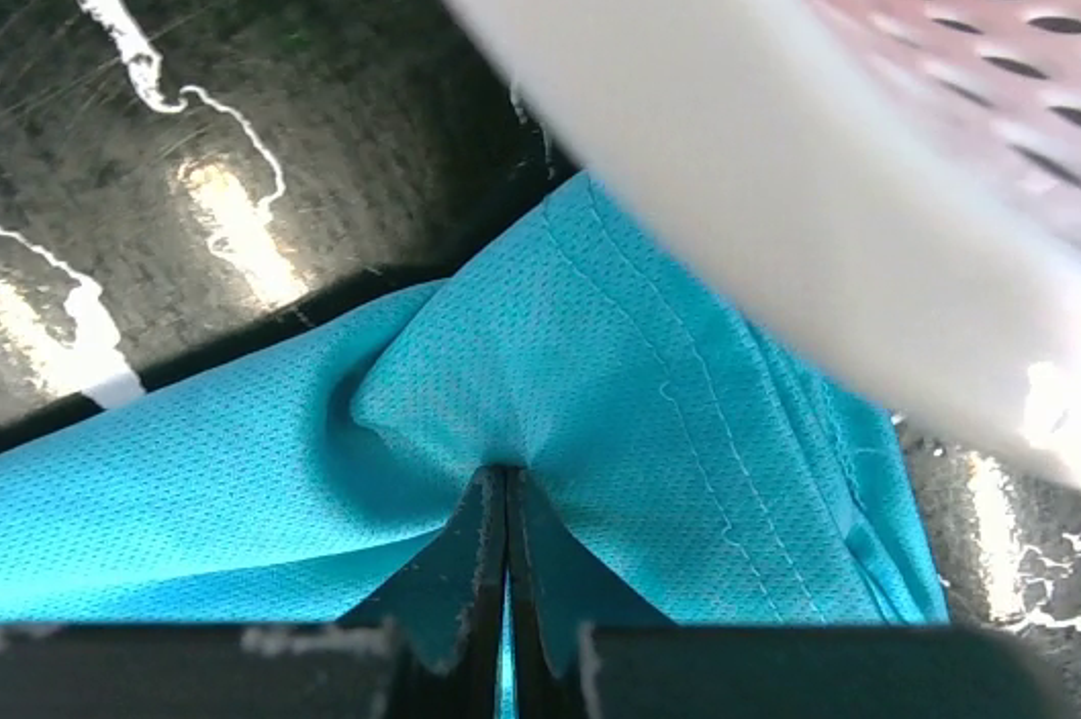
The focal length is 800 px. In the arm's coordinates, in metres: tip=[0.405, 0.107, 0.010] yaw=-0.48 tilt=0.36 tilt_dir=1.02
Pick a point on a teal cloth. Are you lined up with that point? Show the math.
Teal cloth: pixel (268, 487)
Going straight down, the gripper lands at: (505, 477)
Offset right in the image ≈ -0.040 m
Offset up in the image ≈ 0.010 m
Image right, in the arm's axes = (cos(yaw), sin(yaw)) = (cos(-0.48), sin(-0.48)) = (0.887, -0.462)
Image up, in the arm's axes = (-sin(yaw), cos(yaw)) = (0.462, 0.887)
Move = offset right · image right + offset up · image up = -0.040 · (0.887, -0.462) + 0.010 · (0.462, 0.887) = (-0.031, 0.027) m
Target = tip + move = (0.405, 0.107) + (-0.031, 0.027) = (0.374, 0.134) m
Length of the move = √((-0.031)² + 0.027²) = 0.041 m
Lined up (within 0.02 m)? 0.041 ≥ 0.02, so no
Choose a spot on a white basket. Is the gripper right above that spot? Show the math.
White basket: pixel (908, 170)
Going straight down, the gripper lands at: (505, 477)
Offset right in the image ≈ 0.018 m
Offset up in the image ≈ 0.080 m
Image right, in the arm's axes = (cos(yaw), sin(yaw)) = (cos(-0.48), sin(-0.48)) = (0.887, -0.462)
Image up, in the arm's axes = (-sin(yaw), cos(yaw)) = (0.462, 0.887)
Move = offset right · image right + offset up · image up = 0.018 · (0.887, -0.462) + 0.080 · (0.462, 0.887) = (0.053, 0.063) m
Target = tip + move = (0.405, 0.107) + (0.053, 0.063) = (0.458, 0.170) m
Length of the move = √(0.053² + 0.063²) = 0.082 m
Lined up (within 0.02 m)? 0.082 ≥ 0.02, so no
